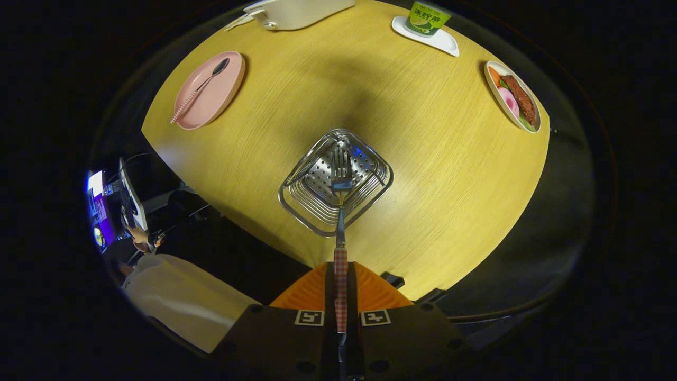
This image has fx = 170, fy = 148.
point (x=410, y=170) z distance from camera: 23.0 cm
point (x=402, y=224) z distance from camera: 25.7 cm
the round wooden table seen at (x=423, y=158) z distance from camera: 22.3 cm
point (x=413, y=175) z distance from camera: 23.3 cm
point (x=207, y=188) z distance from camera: 28.5 cm
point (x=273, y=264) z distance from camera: 29.9 cm
